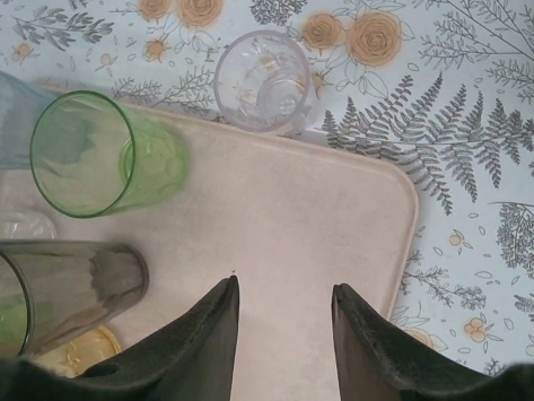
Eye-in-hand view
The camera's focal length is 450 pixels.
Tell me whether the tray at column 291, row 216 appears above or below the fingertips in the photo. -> above
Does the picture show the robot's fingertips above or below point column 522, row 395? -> above
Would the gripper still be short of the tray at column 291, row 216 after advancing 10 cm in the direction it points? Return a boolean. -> true
